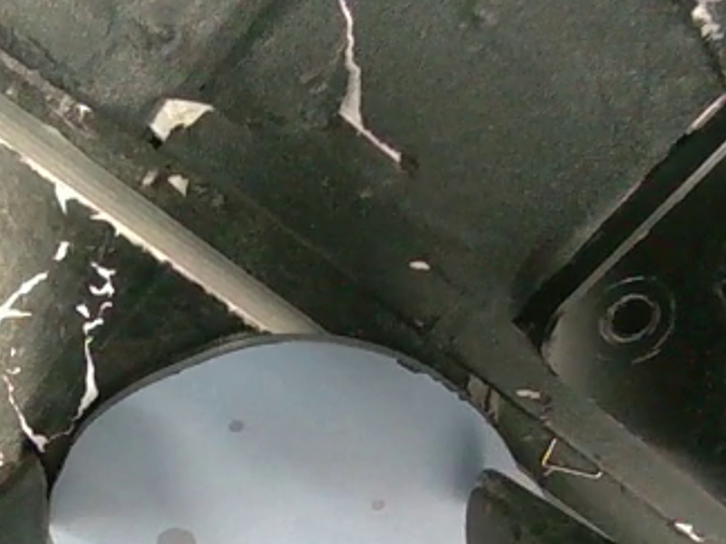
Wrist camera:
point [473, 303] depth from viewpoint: 5.7in
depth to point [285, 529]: 5.7in
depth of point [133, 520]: 5.6in
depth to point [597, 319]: 5.6in
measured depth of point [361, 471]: 5.6in
